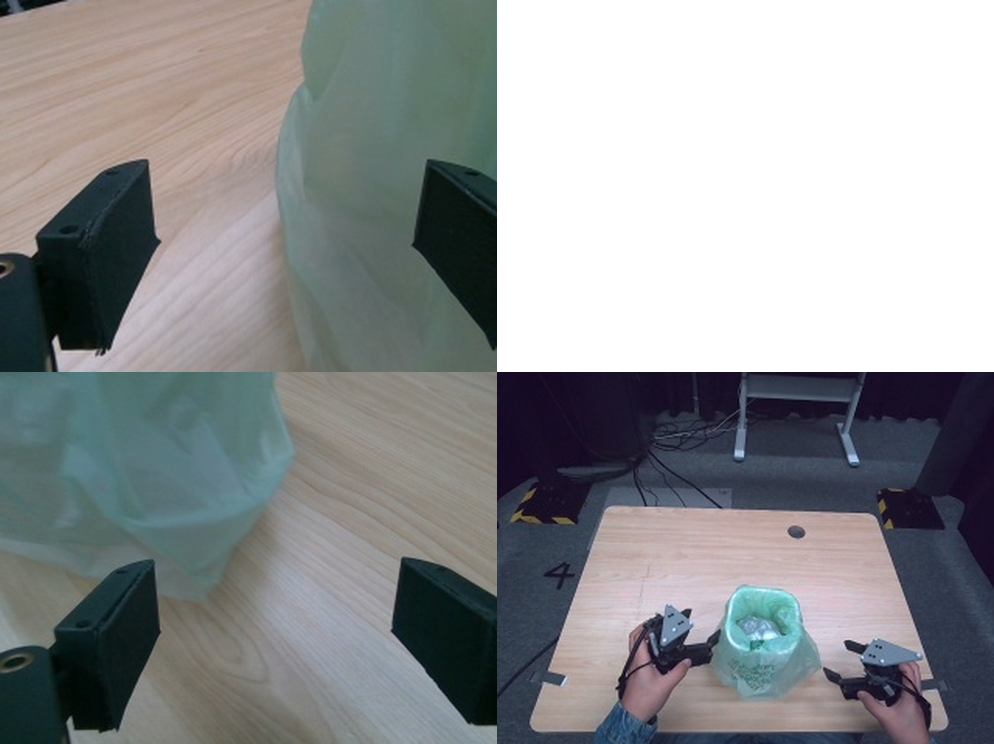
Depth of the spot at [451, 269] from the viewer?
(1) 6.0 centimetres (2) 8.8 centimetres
2

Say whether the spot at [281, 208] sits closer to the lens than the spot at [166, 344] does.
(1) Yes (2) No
2

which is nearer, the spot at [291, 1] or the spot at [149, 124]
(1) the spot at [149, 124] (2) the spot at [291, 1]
1

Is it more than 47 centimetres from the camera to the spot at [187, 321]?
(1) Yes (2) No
2

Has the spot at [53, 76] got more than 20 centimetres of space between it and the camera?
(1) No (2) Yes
2

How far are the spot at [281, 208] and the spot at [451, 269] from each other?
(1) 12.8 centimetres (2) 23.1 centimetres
1

